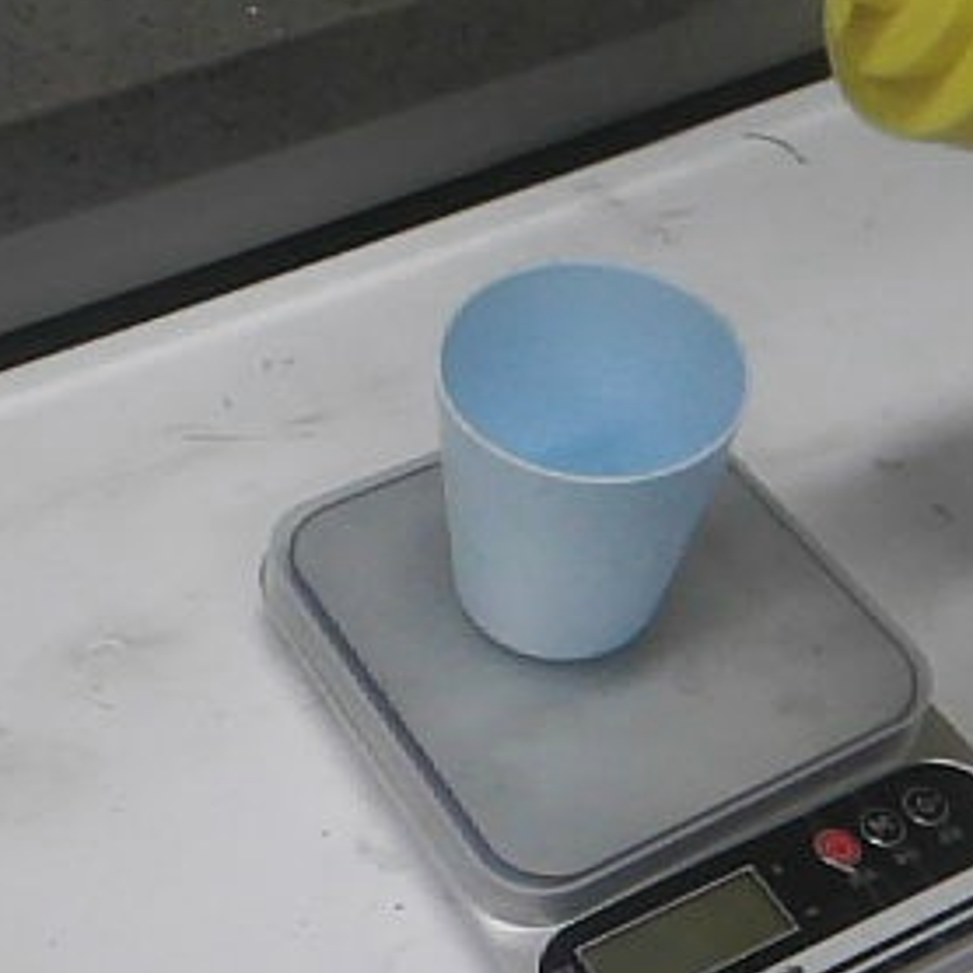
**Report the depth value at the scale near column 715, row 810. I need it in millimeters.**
435

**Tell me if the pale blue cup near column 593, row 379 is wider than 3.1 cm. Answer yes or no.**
yes

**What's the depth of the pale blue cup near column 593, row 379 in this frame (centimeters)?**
43.9

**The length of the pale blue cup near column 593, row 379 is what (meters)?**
0.099

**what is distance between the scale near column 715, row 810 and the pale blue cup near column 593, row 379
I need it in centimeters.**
11.4

